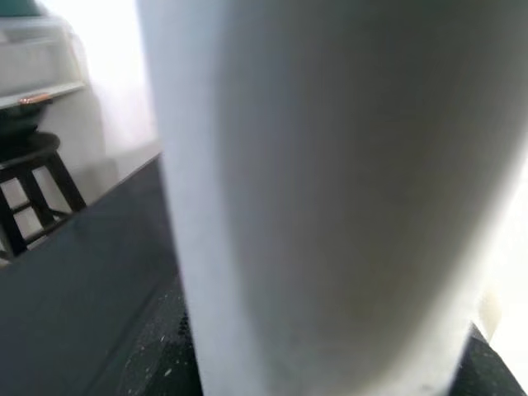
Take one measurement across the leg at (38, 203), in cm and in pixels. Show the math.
Physical size ~ 15.5 cm
Endpoints: (24, 173), (49, 224)
Size in pixels = sqrt((49 - 24)**2 + (224 - 173)**2) = 57 px
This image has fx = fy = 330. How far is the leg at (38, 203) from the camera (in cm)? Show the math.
Depth = focal length * physical size / size in pixels = 330 * 15.5 / 57 = 89.7 cm
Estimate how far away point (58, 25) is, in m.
0.78
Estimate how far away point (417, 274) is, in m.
0.06
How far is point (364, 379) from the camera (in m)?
0.07
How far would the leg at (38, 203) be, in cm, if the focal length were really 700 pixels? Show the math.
Depth = focal length * physical size / size in pixels = 700 * 15.5 / 57 = 190.4 cm
